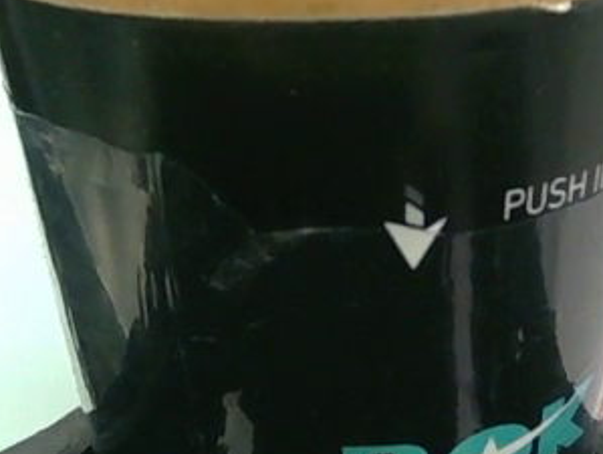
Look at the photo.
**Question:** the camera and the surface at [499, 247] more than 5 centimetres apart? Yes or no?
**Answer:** Yes.

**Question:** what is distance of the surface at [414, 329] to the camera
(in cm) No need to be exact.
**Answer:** Maybe 7 centimetres.

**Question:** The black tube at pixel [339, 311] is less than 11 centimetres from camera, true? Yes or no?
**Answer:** Yes.

